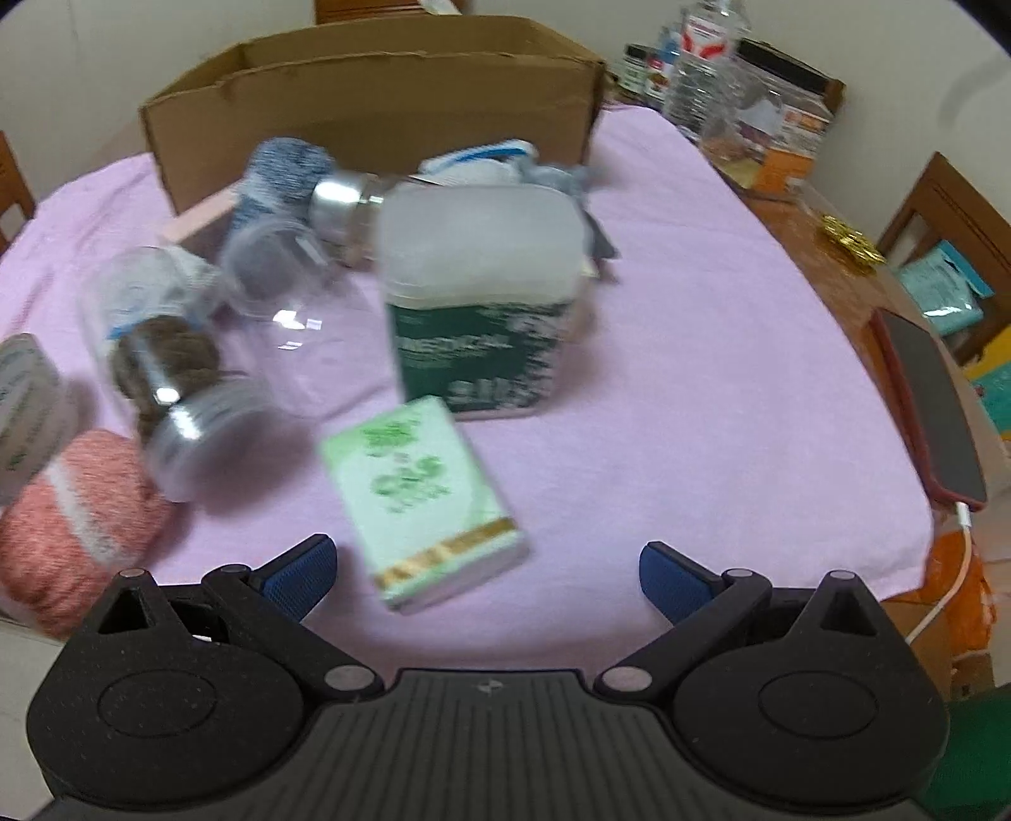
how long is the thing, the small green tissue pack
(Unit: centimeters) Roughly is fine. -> 7 cm.
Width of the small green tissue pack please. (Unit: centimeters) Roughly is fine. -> 4 cm.
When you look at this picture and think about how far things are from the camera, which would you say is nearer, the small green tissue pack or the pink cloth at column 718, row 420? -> The small green tissue pack.
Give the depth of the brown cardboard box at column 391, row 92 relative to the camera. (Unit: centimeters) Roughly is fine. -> 21 cm.
